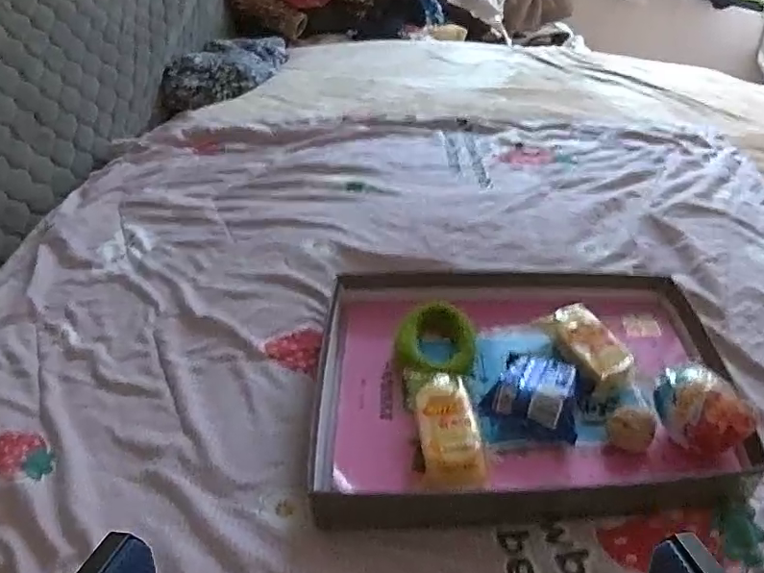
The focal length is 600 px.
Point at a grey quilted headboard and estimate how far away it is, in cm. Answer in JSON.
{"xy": [34, 16], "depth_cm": 67.5}
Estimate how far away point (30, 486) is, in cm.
35.2
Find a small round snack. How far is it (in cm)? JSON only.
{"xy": [702, 411], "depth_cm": 36.1}
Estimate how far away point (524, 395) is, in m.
0.40
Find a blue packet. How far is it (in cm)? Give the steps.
Pixel: (536, 389)
Endpoints: (490, 390), (576, 403)
Size in pixels = √((576 - 490)² + (403 - 390)²) = 87 px
True size ≈ 6.0 cm
Depth = focal length · true size / size in pixels = 600 · 6.0 / 87 = 41.4 cm
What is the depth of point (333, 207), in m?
0.65
